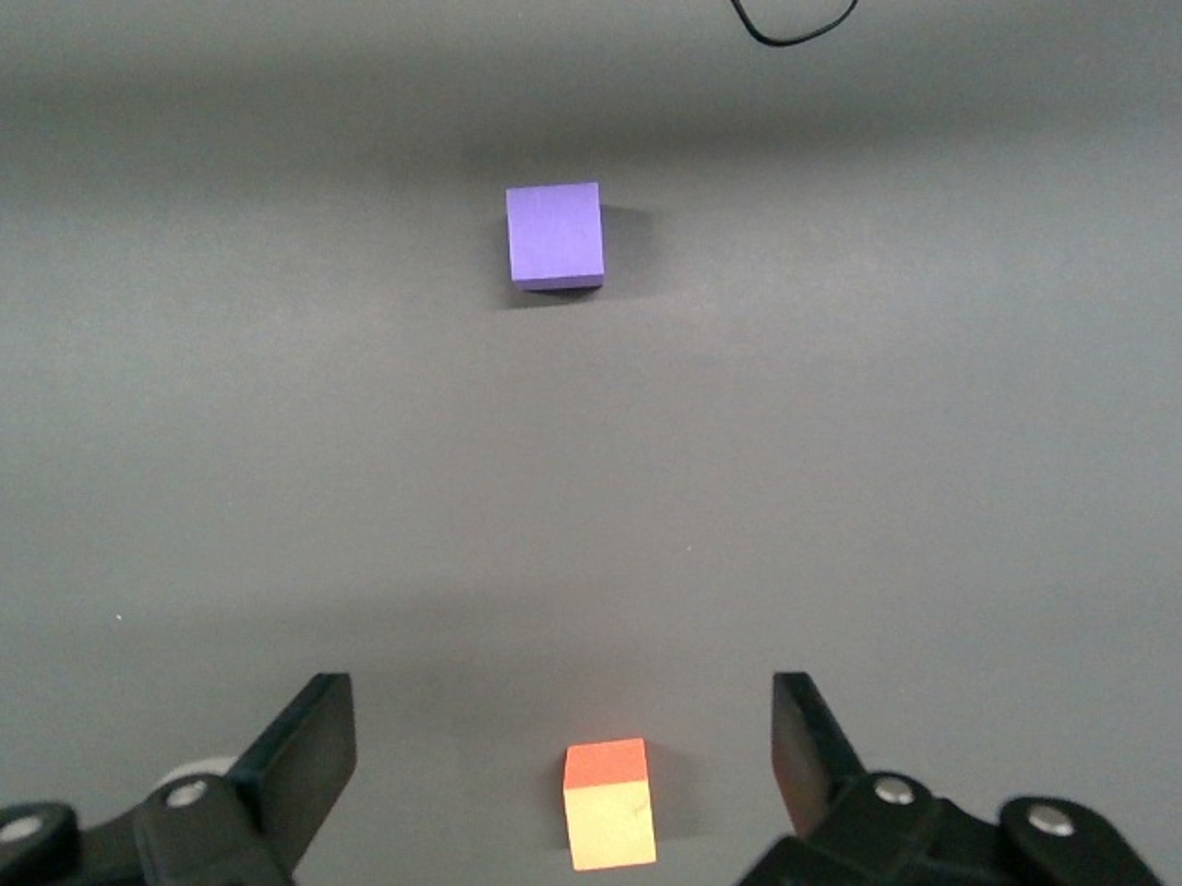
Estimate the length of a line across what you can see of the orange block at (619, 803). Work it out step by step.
Actual span ≈ 6.1 cm
Edge pixels: (565, 810), (649, 800)
Span in the image = √((649 - 565)² + (810 - 800)²) = 85 px
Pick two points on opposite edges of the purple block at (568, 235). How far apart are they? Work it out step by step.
Actual span ≈ 6.0 cm
Edge pixels: (510, 240), (601, 233)
Span in the image = √((601 - 510)² + (240 - 233)²) = 91 px
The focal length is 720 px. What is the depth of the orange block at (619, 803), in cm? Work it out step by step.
Distance = focal length · actual span / span in the image = 720 · 6.1 / 85 = 51.7 cm
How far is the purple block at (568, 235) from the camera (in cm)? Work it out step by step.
Distance = focal length · actual span / span in the image = 720 · 6.0 / 91 = 47.5 cm
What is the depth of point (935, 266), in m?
0.53
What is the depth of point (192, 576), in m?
0.56
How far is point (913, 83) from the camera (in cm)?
51.6
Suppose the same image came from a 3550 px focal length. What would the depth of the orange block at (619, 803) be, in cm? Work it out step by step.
Distance = focal length · actual span / span in the image = 3550 · 6.1 / 85 = 254.8 cm
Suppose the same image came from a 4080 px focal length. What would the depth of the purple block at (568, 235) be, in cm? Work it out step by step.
Distance = focal length · actual span / span in the image = 4080 · 6.0 / 91 = 269.0 cm
